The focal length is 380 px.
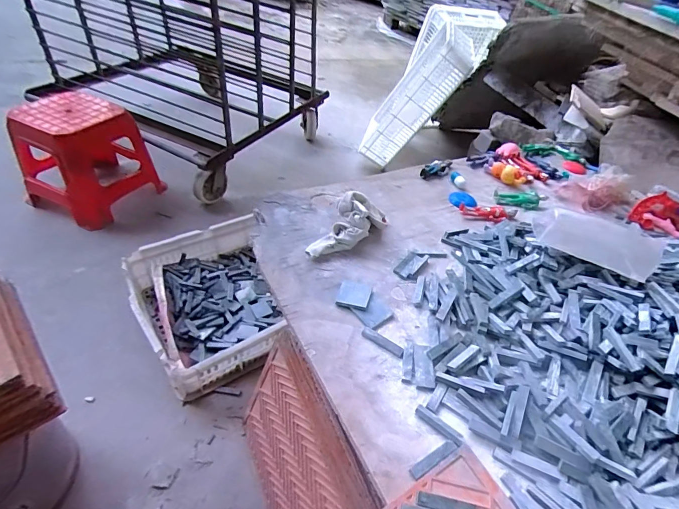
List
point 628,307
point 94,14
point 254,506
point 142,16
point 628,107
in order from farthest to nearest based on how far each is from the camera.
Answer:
point 142,16, point 94,14, point 628,107, point 254,506, point 628,307

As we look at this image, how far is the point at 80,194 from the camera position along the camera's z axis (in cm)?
111.0

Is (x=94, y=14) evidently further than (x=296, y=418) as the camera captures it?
Yes

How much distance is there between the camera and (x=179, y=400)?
946 millimetres

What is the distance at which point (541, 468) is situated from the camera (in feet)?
1.414

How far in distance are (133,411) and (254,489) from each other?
33.2 cm

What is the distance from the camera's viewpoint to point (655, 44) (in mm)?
725

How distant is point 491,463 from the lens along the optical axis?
445 millimetres

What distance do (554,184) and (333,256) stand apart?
24.58 inches

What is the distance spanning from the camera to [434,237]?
74.3 cm

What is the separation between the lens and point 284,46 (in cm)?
130.0

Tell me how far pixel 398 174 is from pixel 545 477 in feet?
2.074

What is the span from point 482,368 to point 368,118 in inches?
65.61

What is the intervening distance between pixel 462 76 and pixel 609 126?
1.806 ft

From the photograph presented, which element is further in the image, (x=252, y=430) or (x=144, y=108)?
(x=144, y=108)

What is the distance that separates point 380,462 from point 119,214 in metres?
1.107

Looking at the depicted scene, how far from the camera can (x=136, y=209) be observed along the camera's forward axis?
4.062 ft

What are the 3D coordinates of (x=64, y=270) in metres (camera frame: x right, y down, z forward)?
(-0.740, 0.043, 1.102)

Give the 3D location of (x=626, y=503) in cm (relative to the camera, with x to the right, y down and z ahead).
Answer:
(31.3, 27.2, 39.2)

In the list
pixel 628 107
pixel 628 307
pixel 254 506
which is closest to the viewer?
pixel 628 307

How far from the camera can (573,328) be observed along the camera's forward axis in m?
0.536

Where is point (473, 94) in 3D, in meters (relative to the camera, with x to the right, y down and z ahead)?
(0.571, -0.677, 1.576)
